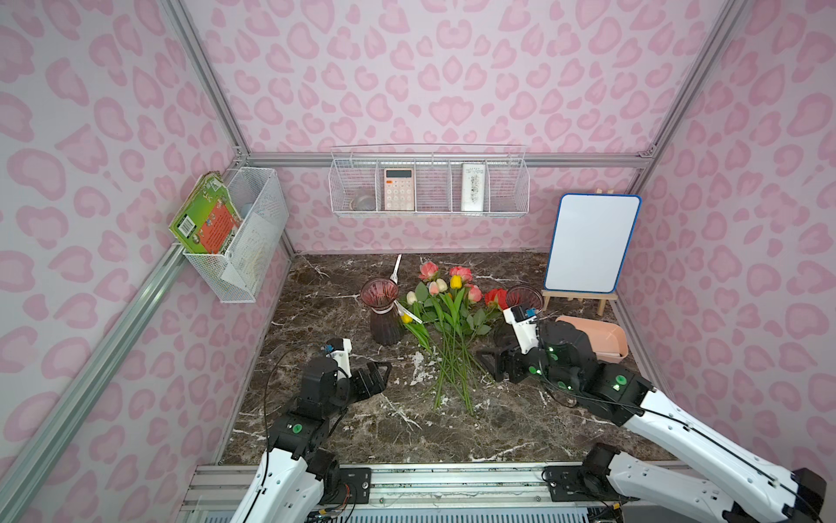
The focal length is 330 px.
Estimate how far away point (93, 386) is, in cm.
52.0
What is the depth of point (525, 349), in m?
0.626
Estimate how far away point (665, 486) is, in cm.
56.4
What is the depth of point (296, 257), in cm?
124.1
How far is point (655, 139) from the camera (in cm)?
94.3
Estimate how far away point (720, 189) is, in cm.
77.6
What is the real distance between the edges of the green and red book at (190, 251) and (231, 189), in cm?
18.4
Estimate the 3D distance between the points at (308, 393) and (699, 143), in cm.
109.1
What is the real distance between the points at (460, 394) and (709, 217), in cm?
77.1
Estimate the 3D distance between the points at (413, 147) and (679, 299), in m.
0.874
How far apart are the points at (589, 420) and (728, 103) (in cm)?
82.2
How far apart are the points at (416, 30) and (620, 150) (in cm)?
66.6
